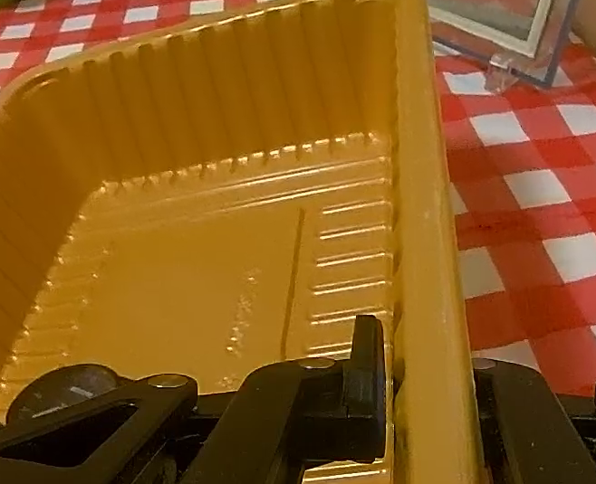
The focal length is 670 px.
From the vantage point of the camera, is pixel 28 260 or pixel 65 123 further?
pixel 65 123

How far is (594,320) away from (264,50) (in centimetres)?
17.5

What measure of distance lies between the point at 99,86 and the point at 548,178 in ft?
0.726

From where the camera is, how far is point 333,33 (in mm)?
267

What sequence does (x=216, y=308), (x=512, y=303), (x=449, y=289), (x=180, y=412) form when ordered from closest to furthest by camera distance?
(x=180, y=412) < (x=449, y=289) < (x=216, y=308) < (x=512, y=303)

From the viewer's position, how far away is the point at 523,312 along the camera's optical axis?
0.257 m

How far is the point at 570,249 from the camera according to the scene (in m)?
0.283

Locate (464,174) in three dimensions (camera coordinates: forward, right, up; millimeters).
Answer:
(328, 82, 33)

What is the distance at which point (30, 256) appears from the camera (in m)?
0.270

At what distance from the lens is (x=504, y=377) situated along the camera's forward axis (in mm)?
95

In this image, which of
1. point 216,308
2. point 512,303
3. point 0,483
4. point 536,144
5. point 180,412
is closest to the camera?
point 0,483

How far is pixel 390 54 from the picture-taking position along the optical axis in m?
0.263

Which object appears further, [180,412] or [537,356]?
[537,356]

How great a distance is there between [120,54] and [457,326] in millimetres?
222

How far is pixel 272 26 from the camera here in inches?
10.64

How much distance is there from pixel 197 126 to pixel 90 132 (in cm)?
5.3

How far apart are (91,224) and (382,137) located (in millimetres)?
136

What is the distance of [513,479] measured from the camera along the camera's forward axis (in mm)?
66

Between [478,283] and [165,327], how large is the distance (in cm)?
12.7

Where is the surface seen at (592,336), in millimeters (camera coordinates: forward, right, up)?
(244, 113, -39)

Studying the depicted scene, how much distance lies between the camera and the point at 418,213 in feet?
0.462

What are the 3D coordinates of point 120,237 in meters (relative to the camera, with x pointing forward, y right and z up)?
(0.288, -0.077, 0.001)
